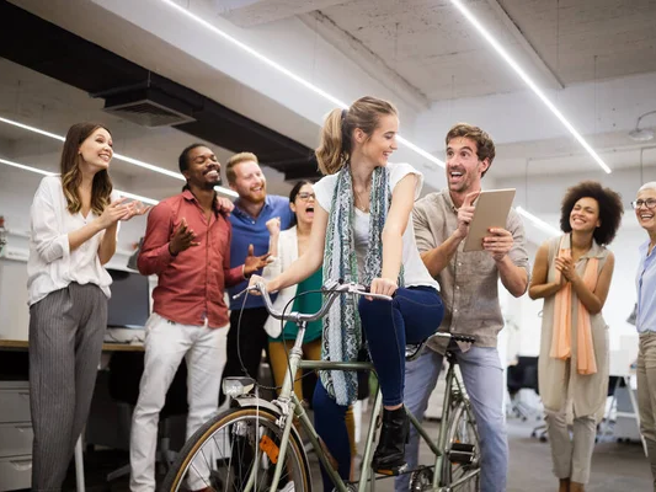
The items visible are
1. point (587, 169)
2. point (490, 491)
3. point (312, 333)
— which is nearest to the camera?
point (490, 491)

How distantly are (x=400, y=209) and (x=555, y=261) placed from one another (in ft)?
5.65

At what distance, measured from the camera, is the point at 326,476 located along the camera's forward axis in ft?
6.79

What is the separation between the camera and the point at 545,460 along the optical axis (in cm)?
530

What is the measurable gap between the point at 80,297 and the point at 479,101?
20.6 feet

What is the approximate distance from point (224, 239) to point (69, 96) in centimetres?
272

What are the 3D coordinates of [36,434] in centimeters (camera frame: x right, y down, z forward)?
(-102, 66, 245)

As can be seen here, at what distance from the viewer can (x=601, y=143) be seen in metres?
7.49

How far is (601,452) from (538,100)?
12.1 ft

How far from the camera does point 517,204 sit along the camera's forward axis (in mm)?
11176

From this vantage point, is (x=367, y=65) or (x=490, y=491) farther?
(x=367, y=65)

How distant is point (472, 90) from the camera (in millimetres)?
7805

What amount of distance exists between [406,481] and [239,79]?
3933 millimetres

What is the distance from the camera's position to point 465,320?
2.53 meters

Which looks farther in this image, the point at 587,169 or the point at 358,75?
the point at 587,169

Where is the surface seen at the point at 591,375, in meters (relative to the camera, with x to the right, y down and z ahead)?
(1.24, 0.61, 3.22)

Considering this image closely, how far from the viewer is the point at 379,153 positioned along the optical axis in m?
2.03

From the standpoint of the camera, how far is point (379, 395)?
210 cm

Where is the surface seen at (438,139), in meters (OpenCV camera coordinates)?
(1.31, -1.26, 8.15)

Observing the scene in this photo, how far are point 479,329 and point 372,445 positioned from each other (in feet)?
2.34

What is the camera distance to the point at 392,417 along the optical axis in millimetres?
1931

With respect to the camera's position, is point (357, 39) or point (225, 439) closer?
point (225, 439)

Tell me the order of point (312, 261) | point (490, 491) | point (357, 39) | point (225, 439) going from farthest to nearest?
1. point (357, 39)
2. point (490, 491)
3. point (312, 261)
4. point (225, 439)
